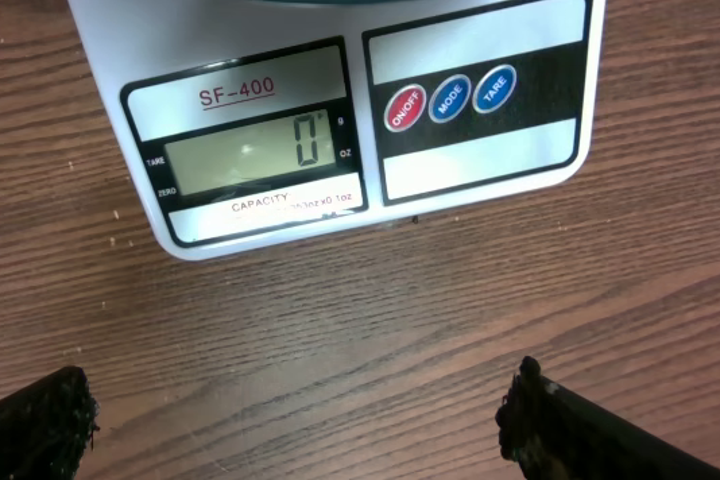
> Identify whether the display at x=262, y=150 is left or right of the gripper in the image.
left
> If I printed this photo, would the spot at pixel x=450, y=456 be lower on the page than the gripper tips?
yes
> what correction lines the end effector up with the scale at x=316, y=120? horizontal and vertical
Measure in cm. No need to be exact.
right: 0 cm and up: 5 cm
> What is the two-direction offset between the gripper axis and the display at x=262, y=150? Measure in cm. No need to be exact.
left: 1 cm and up: 4 cm
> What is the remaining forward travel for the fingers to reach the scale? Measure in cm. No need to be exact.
7 cm
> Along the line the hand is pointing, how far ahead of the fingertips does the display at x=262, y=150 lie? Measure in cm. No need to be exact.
7 cm
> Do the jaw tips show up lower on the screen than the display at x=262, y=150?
yes
